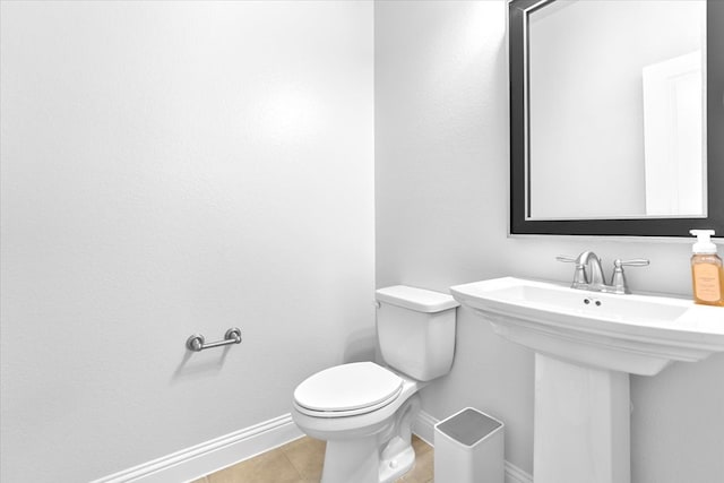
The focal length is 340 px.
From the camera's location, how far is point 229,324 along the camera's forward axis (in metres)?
1.48

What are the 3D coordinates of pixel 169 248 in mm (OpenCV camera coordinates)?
(-772, 27, 1347)

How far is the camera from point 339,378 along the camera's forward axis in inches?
53.2

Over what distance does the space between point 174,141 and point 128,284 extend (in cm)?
58

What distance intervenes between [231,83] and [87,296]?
1.01 m

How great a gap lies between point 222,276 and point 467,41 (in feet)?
4.70

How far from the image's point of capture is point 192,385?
1.40 m

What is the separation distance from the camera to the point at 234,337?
1.45 metres

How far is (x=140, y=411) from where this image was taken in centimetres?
130

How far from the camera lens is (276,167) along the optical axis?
159 cm

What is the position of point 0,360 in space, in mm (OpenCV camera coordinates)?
(-1157, 380, 1076)

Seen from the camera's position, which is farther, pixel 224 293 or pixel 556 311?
pixel 224 293

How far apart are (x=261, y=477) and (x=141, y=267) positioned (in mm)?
994

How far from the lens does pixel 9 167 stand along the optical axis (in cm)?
108

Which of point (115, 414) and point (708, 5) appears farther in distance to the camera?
point (115, 414)

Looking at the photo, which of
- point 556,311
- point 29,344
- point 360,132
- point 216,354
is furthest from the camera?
point 360,132

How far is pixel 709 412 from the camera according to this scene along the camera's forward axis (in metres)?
0.83

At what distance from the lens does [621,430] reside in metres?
0.86

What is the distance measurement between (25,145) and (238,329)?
98cm

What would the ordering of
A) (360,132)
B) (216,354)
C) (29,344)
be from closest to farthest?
1. (29,344)
2. (216,354)
3. (360,132)

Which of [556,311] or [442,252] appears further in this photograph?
[442,252]

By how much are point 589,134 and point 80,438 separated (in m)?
2.02

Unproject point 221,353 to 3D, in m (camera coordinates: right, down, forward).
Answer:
(-0.61, 0.49, 1.46)
